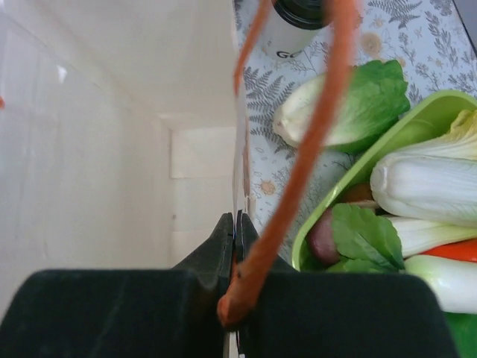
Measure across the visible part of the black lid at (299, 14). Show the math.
Actual size ≈ 4.9 cm
Edge pixels: (280, 14), (324, 14)
Size in the image = 324 − 280 = 44 px
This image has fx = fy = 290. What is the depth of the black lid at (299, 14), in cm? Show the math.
Depth = focal length × actual size / size in the image = 290 × 4.9 / 44 = 32.3 cm
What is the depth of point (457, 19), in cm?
49.8
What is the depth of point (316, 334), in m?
0.030
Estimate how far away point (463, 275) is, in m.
0.296
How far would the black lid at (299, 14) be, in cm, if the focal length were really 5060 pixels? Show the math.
Depth = focal length × actual size / size in the image = 5060 × 4.9 / 44 = 563.5 cm
